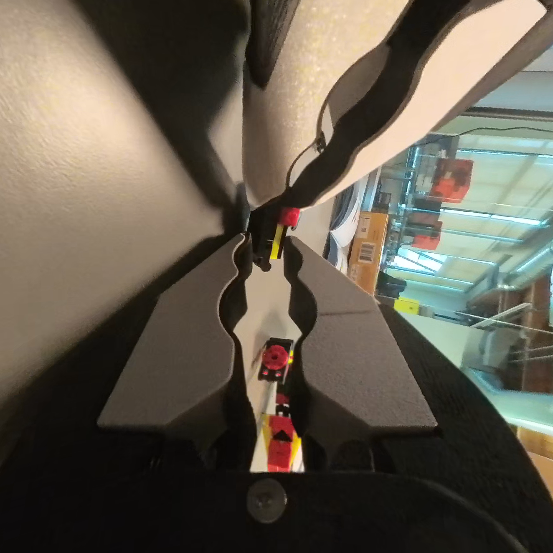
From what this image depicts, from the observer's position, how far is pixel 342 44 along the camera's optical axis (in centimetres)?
7.9

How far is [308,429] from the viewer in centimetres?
7.6

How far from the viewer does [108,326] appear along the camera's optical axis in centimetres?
8.9

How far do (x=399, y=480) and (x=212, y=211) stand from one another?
10.1cm

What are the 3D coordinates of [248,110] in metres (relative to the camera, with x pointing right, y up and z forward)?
(-0.008, 0.049, 0.097)

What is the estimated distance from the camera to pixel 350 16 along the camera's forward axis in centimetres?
7.4

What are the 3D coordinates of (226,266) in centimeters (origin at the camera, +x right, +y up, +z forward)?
(-1.7, 0.3, 11.0)

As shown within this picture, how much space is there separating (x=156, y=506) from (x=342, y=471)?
0.097ft

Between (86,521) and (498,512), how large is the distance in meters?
0.062

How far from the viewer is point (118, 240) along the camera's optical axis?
0.085 metres

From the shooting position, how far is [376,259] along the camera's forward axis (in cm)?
51.7

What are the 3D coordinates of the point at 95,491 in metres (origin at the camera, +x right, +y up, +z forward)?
(-0.030, -0.035, 0.055)

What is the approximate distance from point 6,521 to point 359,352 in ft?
0.230

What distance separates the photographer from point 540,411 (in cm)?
410.7

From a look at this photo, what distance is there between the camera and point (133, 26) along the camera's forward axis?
7.5 centimetres

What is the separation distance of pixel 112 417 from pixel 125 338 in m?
0.022

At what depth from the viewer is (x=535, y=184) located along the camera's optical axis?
4353 mm
